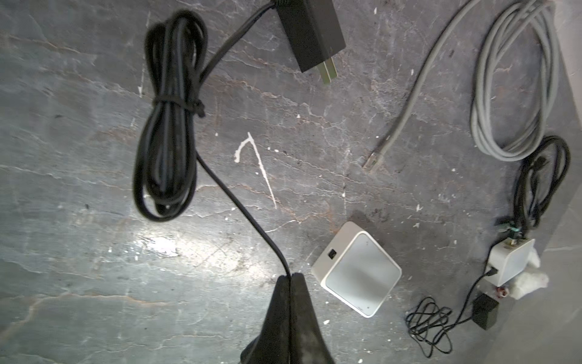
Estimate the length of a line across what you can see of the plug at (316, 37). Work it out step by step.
Actual span ≈ 3.9 cm
Edges: (291, 47), (340, 28)
Span in the image = √((340 - 291)² + (47 - 28)²) = 53 px
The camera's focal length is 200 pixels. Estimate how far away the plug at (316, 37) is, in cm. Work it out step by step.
Depth = focal length · actual span / span in the image = 200 · 3.9 / 53 = 14.7 cm
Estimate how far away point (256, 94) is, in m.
0.164
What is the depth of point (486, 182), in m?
0.328
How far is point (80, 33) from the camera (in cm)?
11.9
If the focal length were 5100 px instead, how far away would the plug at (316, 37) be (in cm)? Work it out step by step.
Depth = focal length · actual span / span in the image = 5100 · 3.9 / 53 = 375.3 cm
